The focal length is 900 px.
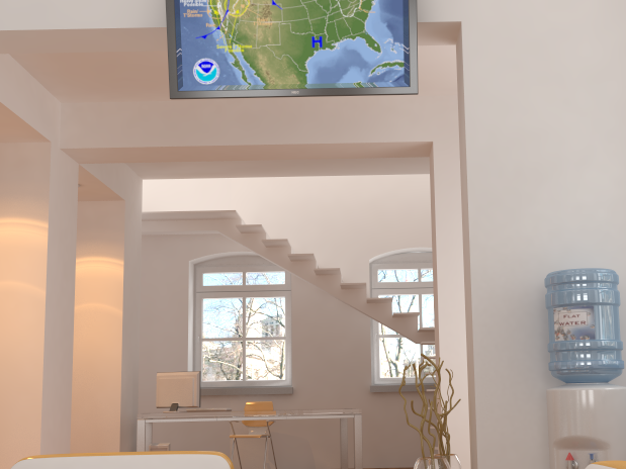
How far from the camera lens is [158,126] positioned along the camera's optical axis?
304 inches

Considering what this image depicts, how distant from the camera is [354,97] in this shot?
7.65 meters

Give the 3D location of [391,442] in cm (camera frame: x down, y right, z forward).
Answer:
(256, 97, 1096)

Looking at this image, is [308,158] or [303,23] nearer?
[303,23]

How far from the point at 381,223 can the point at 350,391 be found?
2161mm

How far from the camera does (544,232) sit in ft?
16.0

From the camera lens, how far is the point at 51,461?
3711 millimetres

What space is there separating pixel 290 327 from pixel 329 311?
64 centimetres

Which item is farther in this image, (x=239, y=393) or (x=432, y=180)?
(x=239, y=393)

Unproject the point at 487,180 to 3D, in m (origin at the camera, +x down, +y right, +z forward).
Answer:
(-0.30, 0.98, 4.96)

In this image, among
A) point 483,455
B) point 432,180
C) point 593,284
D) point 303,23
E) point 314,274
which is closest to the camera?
point 593,284

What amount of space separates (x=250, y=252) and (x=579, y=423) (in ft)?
24.9

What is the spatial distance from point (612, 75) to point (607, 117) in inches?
10.0

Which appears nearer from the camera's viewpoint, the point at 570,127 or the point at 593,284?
the point at 593,284

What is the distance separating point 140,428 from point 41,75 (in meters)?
3.61

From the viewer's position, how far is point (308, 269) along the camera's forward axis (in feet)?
35.2

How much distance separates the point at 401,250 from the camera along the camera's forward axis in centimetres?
1146

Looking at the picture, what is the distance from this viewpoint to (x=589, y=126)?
196 inches

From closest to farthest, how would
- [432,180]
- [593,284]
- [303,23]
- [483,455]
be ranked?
[593,284] < [483,455] < [303,23] < [432,180]

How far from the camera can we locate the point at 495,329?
481 cm

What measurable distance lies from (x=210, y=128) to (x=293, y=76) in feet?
8.99

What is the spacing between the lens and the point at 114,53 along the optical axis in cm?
669

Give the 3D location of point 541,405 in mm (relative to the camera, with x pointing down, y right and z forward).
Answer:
(919, 1225, 4719)
